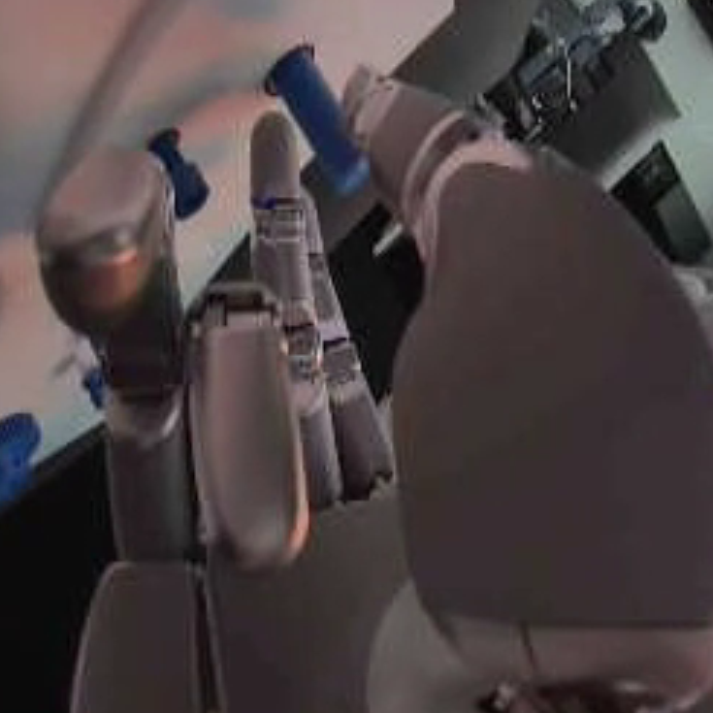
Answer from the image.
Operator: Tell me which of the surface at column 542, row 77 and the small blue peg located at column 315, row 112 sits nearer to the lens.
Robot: the small blue peg located at column 315, row 112
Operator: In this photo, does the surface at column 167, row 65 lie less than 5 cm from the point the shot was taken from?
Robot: no
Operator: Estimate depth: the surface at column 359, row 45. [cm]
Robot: 14.9 cm
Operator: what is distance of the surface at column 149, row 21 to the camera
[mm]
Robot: 69 mm
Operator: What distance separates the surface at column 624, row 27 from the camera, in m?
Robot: 1.019 m
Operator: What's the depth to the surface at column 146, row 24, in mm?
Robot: 69 mm
